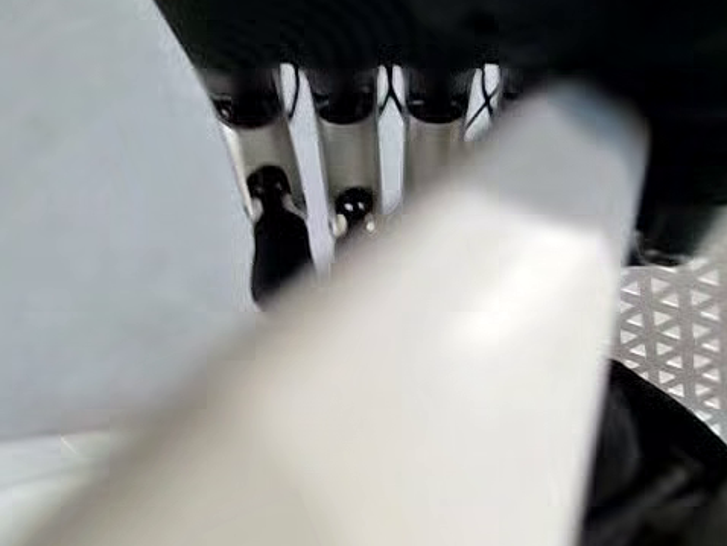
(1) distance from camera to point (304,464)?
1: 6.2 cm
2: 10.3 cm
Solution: 1
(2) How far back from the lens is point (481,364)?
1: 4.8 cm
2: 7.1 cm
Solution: 2
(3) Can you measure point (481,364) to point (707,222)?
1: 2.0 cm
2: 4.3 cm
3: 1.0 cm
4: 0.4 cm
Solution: 2
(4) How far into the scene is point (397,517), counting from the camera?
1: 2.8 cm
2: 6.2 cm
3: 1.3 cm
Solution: 2
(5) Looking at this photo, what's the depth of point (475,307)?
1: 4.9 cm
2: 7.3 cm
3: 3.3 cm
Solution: 2
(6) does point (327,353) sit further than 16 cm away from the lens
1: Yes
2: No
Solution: 2
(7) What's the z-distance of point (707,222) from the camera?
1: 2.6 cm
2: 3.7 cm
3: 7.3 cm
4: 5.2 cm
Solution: 3
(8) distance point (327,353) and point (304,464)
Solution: 1.5 cm.
